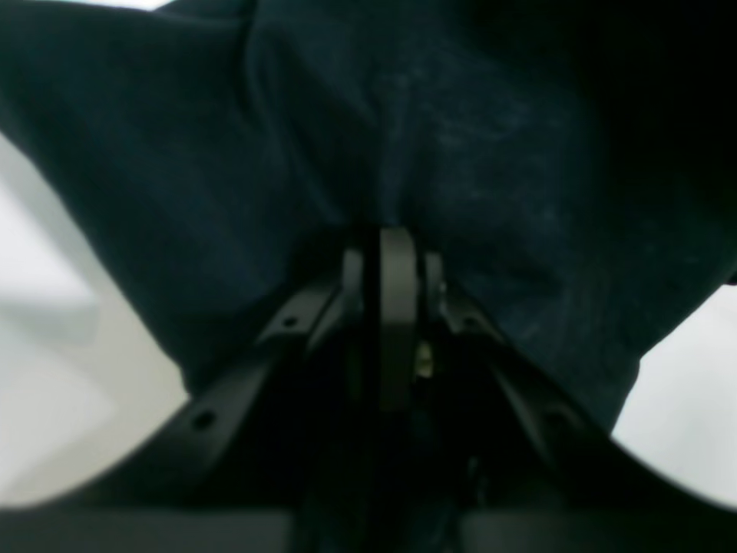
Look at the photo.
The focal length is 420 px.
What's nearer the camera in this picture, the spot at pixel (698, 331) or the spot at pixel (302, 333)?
spot at pixel (302, 333)
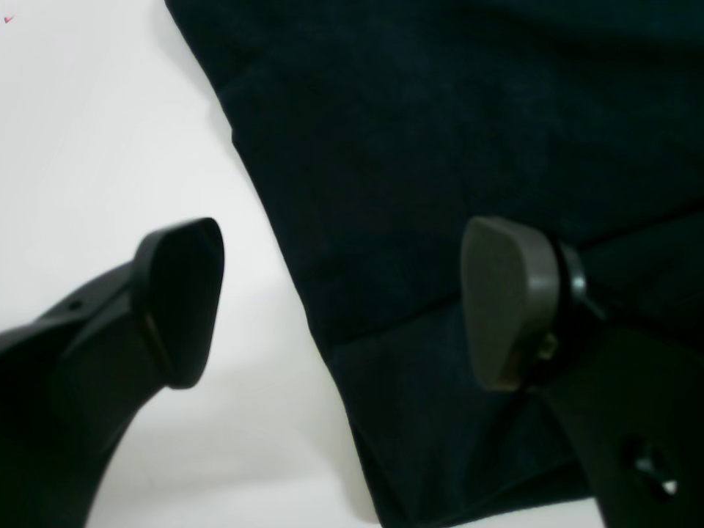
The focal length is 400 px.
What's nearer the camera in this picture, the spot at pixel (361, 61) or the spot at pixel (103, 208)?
spot at pixel (361, 61)
